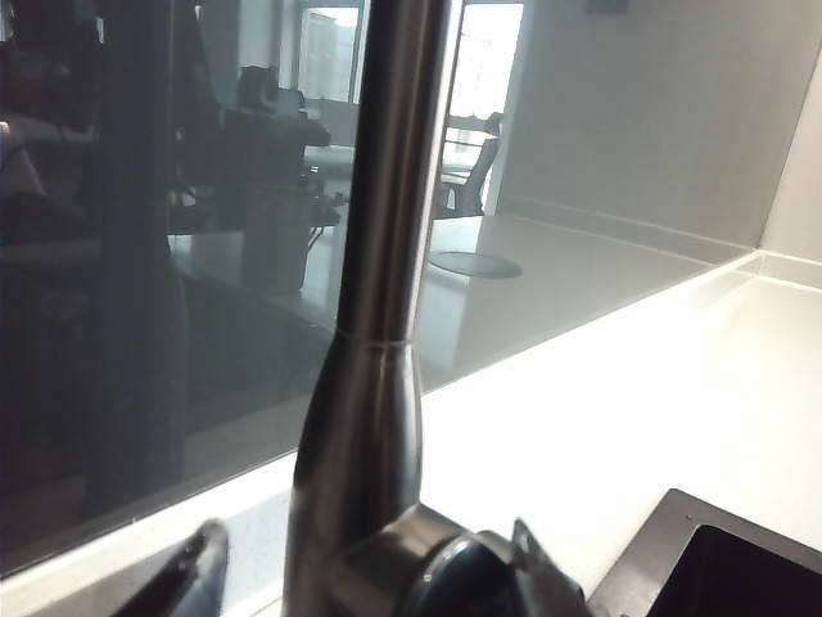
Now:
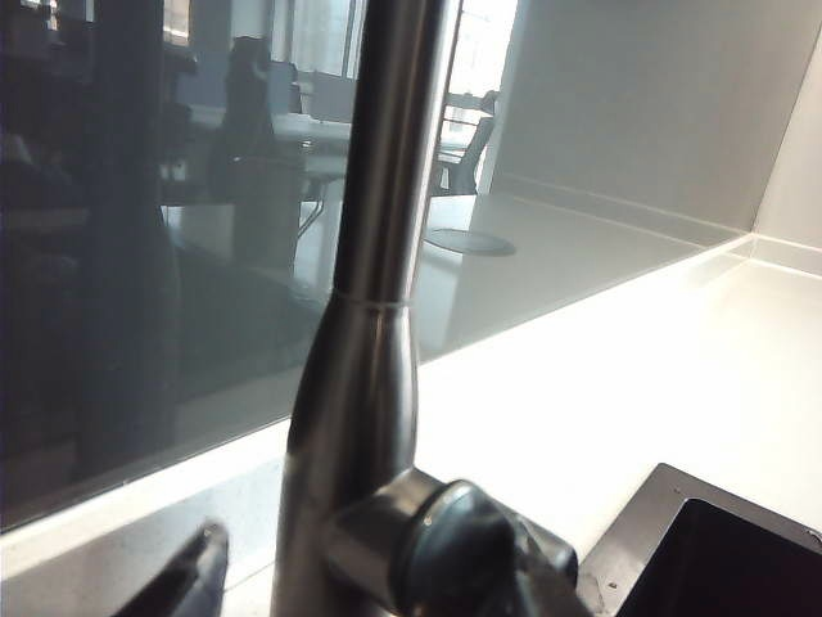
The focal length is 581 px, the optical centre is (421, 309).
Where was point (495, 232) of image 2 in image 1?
[502, 253]
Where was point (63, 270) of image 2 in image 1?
[72, 303]
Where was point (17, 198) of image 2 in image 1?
[25, 231]
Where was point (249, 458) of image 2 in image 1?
[260, 490]
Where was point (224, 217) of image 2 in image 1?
[233, 245]
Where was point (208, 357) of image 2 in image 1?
[218, 388]
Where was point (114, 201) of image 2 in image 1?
[124, 232]
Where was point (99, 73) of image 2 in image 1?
[108, 105]
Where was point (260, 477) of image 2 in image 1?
[271, 510]
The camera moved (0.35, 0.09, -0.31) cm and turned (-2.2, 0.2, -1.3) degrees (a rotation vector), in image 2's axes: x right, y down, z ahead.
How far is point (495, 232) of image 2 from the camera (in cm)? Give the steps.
Same point in image 1: (502, 253)
Lens distortion: small
With the camera's turn undone = (502, 253) rotated by (2.2, -0.2, 1.3) degrees = (502, 232)
Disparity in x = 502 - 495 = 7 px, too small to triangulate
Depth by eye ≈ 36.5 cm
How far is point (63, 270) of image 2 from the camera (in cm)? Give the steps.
Same point in image 1: (72, 303)
Lens distortion: small
With the camera's turn undone = (72, 303) rotated by (2.2, -0.2, 1.3) degrees = (69, 273)
Disparity in x = 69 - 63 = 6 px, too small to triangulate
Depth by eye ≈ 17.2 cm
